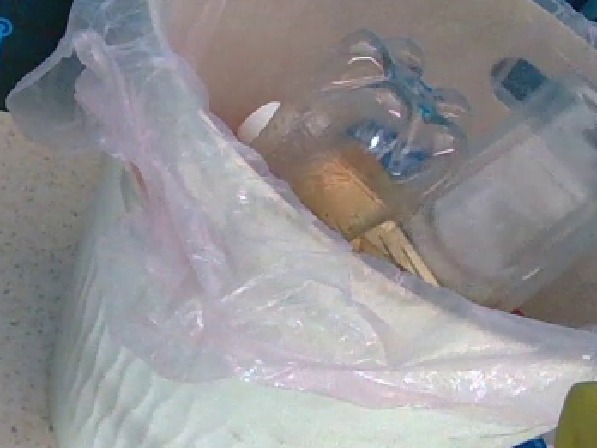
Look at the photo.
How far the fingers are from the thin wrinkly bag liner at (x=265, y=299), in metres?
The thin wrinkly bag liner at (x=265, y=299) is 0.081 metres away.
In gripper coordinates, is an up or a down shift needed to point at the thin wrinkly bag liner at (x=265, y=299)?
In the gripper's own frame, the vertical direction toward the thin wrinkly bag liner at (x=265, y=299) is down.
